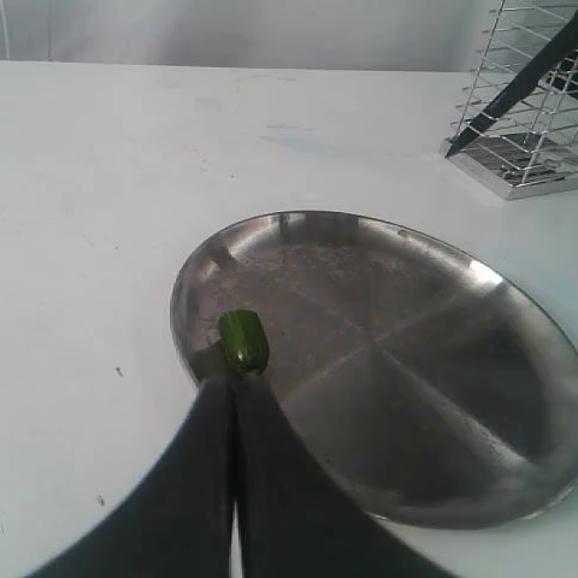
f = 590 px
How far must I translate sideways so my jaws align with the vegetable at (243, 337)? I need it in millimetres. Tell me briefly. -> Looks like 7mm right.
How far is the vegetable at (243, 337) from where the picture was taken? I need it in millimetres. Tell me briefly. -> Close to 330mm.
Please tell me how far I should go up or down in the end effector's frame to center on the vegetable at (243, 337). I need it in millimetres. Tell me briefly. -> The gripper should go 83mm down.
